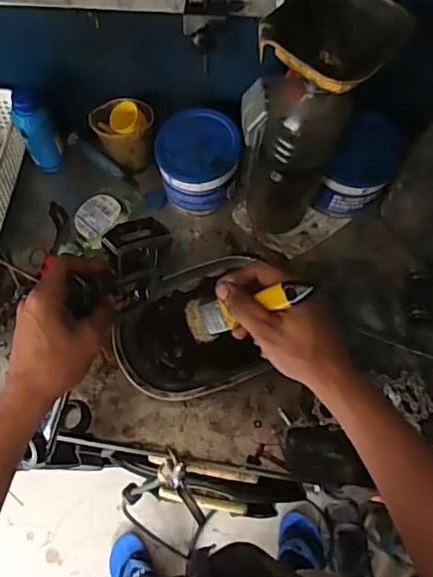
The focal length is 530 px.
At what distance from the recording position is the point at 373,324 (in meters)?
0.656

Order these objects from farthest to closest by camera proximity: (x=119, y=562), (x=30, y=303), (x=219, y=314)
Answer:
(x=119, y=562)
(x=219, y=314)
(x=30, y=303)

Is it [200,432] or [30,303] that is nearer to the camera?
[30,303]

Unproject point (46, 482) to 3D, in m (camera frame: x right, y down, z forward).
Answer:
(-0.462, 0.521, 1.405)

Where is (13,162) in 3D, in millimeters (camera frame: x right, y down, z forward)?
(-271, -168, 669)

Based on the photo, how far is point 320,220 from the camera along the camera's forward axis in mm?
713

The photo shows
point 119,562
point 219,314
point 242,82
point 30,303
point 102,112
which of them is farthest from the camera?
point 119,562

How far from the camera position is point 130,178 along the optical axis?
0.709 metres

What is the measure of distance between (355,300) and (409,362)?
90 millimetres

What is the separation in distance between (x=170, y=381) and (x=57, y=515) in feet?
3.167

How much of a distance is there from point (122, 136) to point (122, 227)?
223mm

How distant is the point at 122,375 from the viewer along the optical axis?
2.044 ft

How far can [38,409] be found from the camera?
16.30 inches

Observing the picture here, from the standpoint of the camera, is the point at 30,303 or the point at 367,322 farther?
the point at 367,322

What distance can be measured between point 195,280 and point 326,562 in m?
0.920

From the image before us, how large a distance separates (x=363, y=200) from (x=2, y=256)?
46.8 cm

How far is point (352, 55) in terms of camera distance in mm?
451

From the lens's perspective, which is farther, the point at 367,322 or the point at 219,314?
the point at 367,322

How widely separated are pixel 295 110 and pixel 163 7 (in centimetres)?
17.1

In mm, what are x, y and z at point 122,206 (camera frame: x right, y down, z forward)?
(-124, -107, 673)

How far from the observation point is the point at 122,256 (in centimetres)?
47.8

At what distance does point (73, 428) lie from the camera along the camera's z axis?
0.605 meters

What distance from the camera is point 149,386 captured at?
0.607 m
